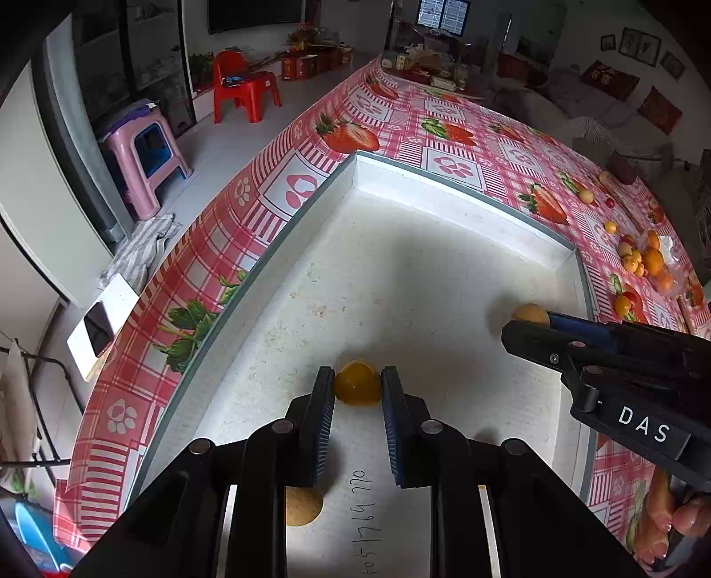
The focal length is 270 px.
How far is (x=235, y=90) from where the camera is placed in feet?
4.064

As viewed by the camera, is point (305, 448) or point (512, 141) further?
point (512, 141)

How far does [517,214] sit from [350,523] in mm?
237

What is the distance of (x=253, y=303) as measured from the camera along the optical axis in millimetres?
137

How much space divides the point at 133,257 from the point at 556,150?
138.1 centimetres

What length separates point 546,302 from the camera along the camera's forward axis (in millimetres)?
182

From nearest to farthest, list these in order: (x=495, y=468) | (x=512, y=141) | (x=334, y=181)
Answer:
1. (x=495, y=468)
2. (x=334, y=181)
3. (x=512, y=141)

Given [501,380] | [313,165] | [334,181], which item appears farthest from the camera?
[313,165]

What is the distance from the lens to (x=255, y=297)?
5.36 inches

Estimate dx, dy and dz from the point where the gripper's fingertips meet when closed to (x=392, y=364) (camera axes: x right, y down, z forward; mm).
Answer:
(19, -2, 13)

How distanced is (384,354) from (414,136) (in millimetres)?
298

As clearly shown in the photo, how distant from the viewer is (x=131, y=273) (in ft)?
2.502

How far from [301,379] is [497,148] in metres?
0.422

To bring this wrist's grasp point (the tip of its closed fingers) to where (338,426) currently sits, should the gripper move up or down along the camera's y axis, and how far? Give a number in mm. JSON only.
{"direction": "down", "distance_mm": 24}

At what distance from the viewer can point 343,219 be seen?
19.9 centimetres

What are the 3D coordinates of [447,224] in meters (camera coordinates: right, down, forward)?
(0.073, -0.065, 0.211)

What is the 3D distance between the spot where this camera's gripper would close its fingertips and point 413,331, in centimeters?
4.4

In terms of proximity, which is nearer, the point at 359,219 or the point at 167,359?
the point at 167,359

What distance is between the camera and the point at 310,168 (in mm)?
220

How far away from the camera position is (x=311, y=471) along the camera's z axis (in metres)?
0.068

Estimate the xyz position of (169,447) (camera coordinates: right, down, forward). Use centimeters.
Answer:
(-8.4, 6.4, 8.9)

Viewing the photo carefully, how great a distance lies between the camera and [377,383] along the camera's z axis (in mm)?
117

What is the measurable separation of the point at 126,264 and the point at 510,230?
1.185m

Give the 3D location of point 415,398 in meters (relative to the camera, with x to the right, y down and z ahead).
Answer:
(0.021, 0.035, 0.097)

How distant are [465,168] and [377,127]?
126 millimetres

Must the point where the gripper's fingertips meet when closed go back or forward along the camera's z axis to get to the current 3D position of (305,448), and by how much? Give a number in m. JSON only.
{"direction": "back", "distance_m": 0.056}
